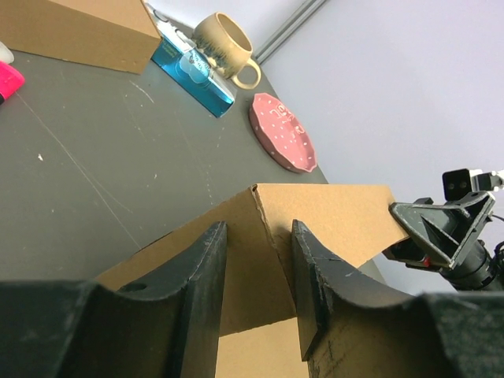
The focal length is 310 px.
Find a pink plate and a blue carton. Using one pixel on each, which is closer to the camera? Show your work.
Pink plate: pixel (277, 127), depth ≈ 65.3 cm
Blue carton: pixel (177, 55), depth ≈ 46.0 cm
Compare the depths: 46.0 < 65.3
Closer: blue carton
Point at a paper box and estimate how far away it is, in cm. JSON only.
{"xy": [113, 35], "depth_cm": 34.4}
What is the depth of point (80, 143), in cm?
30.0
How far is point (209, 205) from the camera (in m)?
0.390
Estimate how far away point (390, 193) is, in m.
0.347
